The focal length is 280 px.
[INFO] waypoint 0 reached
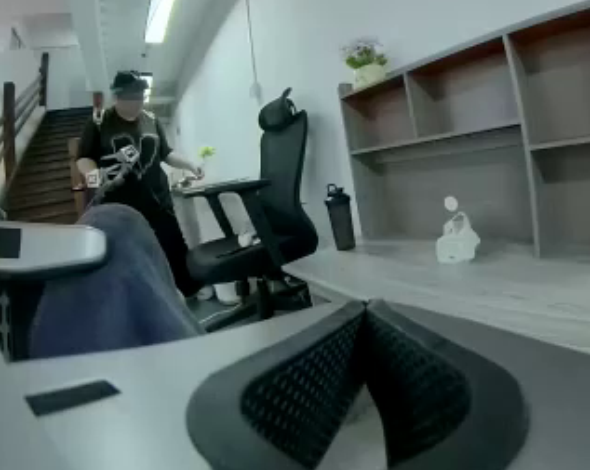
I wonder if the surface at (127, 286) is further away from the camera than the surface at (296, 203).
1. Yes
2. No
2
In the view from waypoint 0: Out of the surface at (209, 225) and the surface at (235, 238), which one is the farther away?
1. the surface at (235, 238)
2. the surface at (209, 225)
2
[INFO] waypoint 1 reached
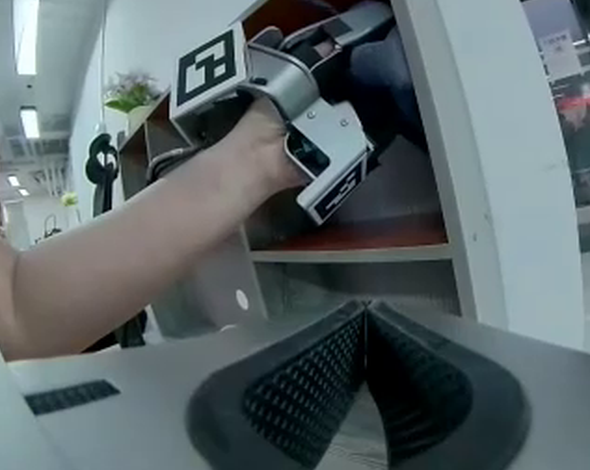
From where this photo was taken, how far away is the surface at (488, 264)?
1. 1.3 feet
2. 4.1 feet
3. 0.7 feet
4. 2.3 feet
3
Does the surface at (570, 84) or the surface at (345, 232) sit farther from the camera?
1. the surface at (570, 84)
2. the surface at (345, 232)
1
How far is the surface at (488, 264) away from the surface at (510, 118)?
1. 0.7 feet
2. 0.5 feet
2
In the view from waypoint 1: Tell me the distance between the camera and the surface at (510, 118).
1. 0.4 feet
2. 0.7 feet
2
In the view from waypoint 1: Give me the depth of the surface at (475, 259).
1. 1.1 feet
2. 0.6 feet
2
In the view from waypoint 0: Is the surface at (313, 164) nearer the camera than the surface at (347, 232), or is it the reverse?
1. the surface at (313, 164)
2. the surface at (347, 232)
2
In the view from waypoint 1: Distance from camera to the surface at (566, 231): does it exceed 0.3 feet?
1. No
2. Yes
2
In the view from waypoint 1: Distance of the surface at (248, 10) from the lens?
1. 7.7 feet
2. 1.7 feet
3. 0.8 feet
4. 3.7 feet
3
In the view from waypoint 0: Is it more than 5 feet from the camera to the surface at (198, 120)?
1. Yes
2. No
1
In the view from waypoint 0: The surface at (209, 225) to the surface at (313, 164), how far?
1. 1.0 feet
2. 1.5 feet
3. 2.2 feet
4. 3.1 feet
4
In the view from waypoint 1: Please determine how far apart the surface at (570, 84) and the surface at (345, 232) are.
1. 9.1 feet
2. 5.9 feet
1
